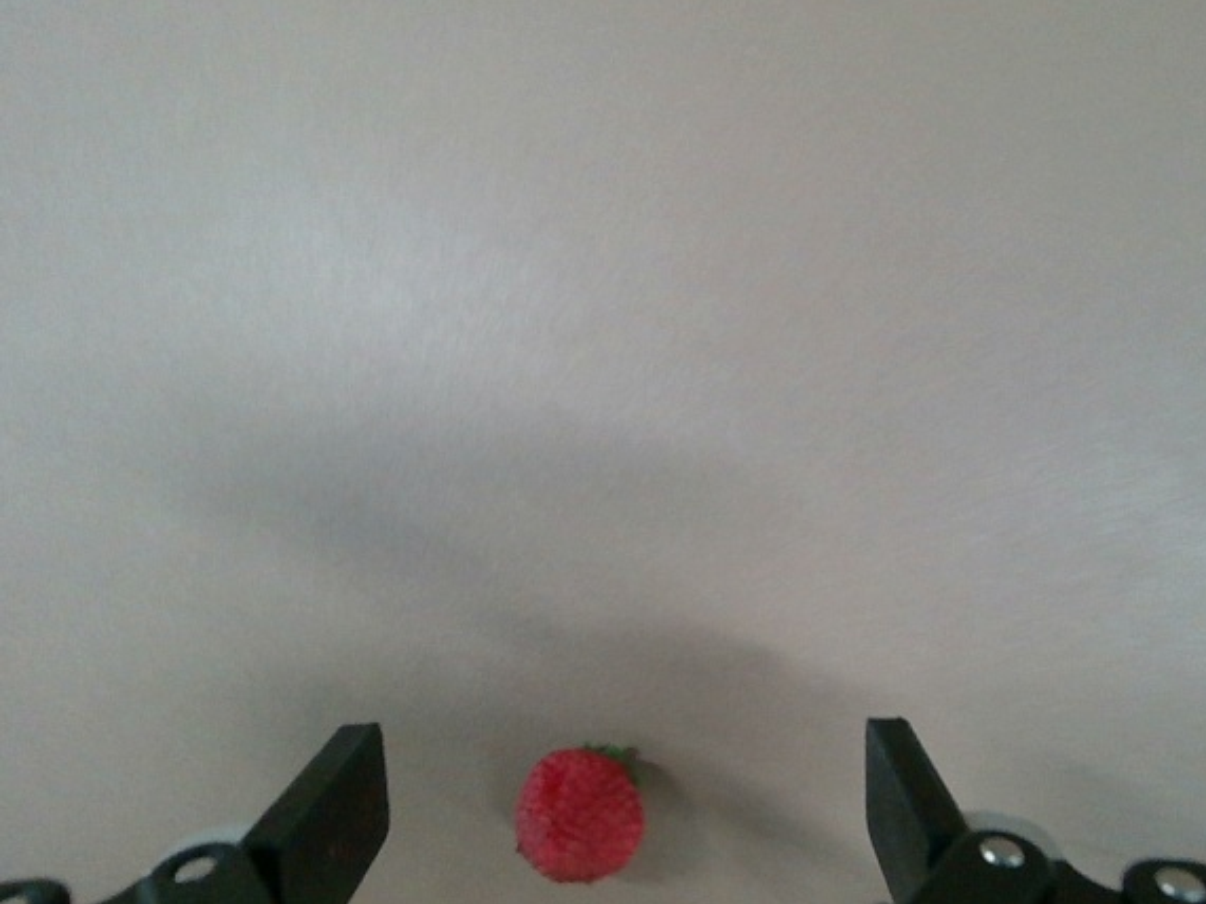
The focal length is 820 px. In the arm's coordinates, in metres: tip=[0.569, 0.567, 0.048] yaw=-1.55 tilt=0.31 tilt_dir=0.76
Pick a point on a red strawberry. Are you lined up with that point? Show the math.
Red strawberry: pixel (579, 810)
Spot straight below the gripper: (674, 691)
Gap right in the picture ≈ -0.017 m
Gap up in the picture ≈ -0.023 m
Picture right, in the arm's axes = (cos(yaw), sin(yaw)) = (cos(-1.55), sin(-1.55)) = (0.021, -1.000)
Picture up, in the arm's axes = (-sin(yaw), cos(yaw)) = (1.000, 0.021)
Move = gap right × picture right + gap up × picture up = -0.017 × (0.021, -1.000) + (-0.023) × (1.000, 0.021) = (-0.023, 0.017) m
New position = tip + move = (0.569, 0.567) + (-0.023, 0.017) = (0.546, 0.584) m
Distance to move = √((-0.023)² + 0.017²) = 0.029 m
Lined up (within 0.02 m)? 0.029 ≥ 0.02, so no
